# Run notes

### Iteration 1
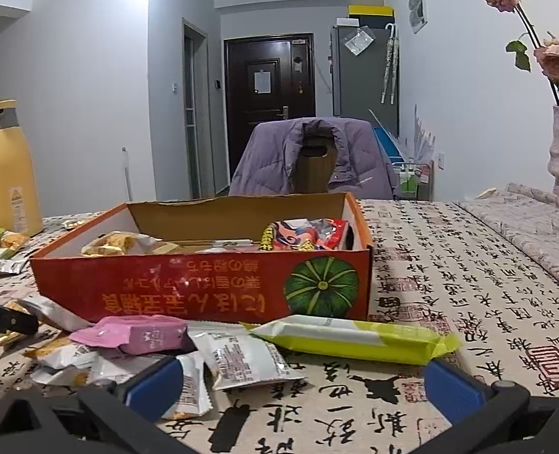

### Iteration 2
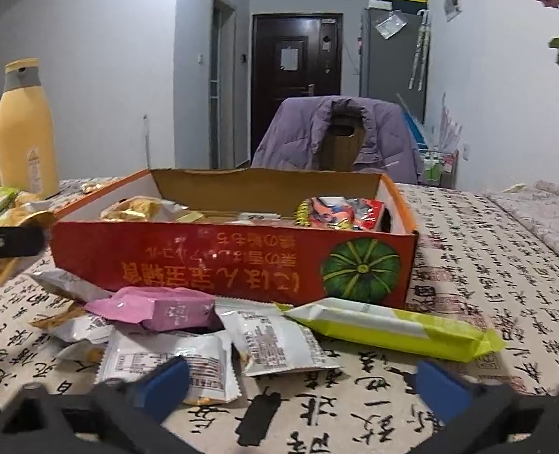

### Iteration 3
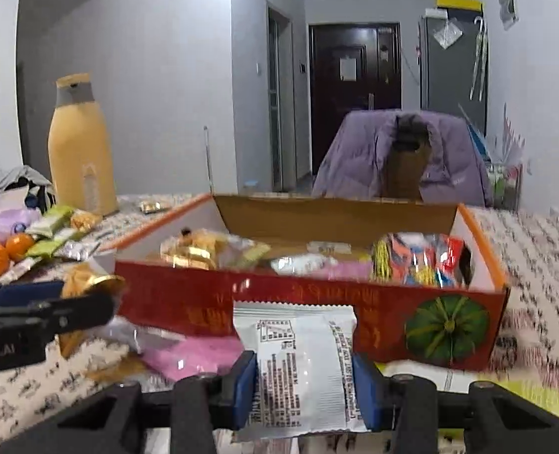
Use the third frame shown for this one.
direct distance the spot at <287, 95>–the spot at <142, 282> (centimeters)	405
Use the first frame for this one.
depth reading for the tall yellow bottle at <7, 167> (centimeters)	61
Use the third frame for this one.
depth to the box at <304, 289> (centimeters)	25
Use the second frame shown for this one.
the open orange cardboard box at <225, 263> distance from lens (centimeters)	28
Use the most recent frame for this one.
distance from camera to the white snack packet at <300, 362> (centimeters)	13
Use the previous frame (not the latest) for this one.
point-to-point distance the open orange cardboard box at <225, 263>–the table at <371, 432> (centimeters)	16
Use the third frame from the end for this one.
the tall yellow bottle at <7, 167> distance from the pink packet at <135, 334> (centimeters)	65
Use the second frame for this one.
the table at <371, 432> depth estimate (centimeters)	17
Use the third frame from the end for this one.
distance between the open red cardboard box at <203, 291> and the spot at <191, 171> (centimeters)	366
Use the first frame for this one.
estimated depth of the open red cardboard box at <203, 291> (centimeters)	30
